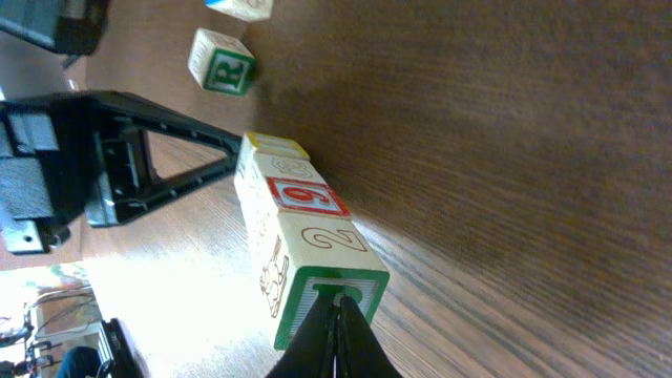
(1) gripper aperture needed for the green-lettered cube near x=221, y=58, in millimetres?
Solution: 43
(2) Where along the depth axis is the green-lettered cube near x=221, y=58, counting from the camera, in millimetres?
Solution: 217
